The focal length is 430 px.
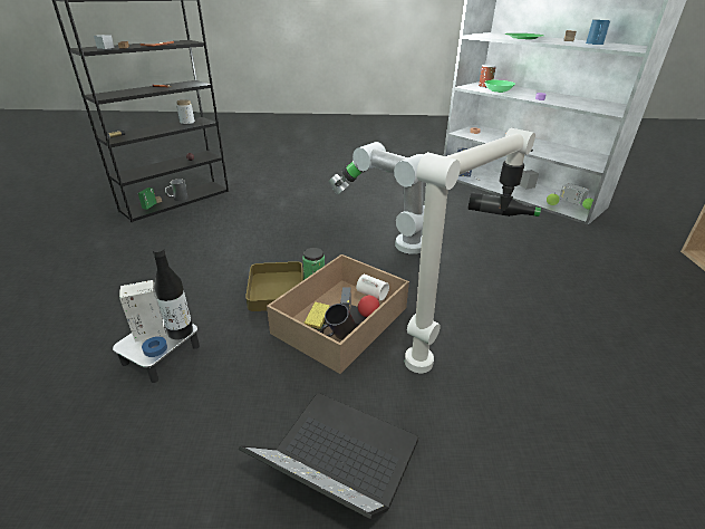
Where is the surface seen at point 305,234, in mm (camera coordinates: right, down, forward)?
(-224, -140, 2026)

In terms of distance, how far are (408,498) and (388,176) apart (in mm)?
1983

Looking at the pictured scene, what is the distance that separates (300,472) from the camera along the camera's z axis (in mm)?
908

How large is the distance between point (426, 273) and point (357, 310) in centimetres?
45.1

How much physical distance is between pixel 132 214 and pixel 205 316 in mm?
948

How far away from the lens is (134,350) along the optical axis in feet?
4.170

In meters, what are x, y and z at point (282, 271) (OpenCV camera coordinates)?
(-0.285, 0.030, 1.755)

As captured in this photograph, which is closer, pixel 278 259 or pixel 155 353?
pixel 155 353

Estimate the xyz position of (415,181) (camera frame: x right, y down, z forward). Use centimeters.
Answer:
(25.4, -33.5, 172.7)

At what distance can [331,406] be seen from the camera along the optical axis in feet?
3.907

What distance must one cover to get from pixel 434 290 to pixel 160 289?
76.8cm

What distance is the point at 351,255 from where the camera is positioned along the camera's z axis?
1882 mm

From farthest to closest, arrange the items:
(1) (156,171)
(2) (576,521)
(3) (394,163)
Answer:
(1) (156,171), (3) (394,163), (2) (576,521)

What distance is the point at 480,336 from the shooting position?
145.8cm

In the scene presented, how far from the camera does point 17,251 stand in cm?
186.2

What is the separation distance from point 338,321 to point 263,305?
0.978 feet

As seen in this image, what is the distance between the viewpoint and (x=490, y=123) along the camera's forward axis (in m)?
2.621

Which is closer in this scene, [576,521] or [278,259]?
[576,521]

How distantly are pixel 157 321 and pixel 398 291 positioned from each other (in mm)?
771

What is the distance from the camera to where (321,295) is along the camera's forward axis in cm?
162.8

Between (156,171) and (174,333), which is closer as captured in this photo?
(174,333)

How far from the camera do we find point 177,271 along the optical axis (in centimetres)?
175.3

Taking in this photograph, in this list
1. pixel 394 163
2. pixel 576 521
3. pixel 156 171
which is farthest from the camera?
pixel 156 171
